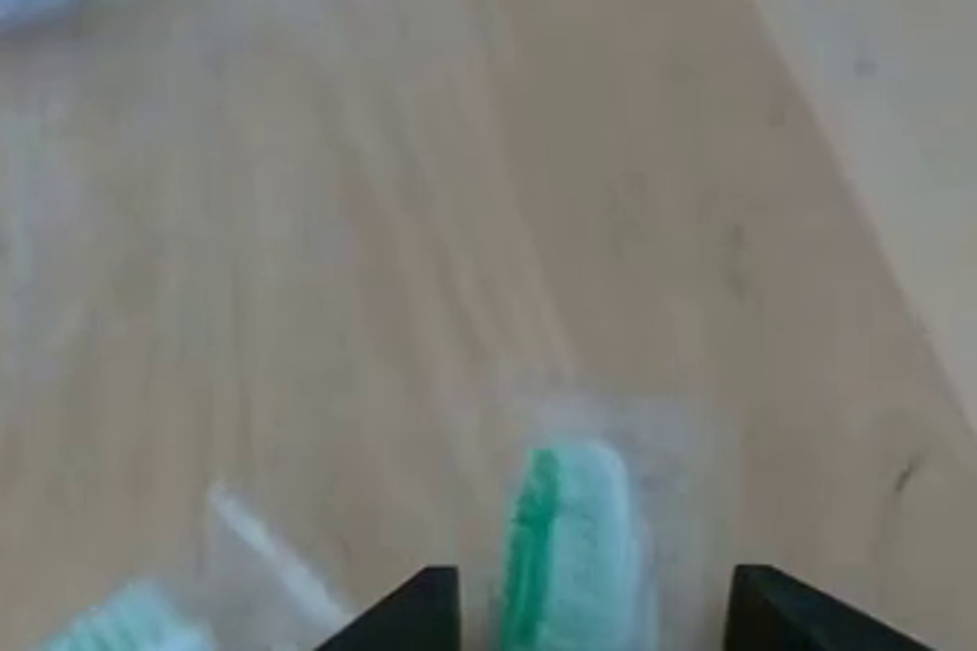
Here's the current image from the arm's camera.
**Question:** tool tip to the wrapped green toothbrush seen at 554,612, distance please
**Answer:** 0.8 cm

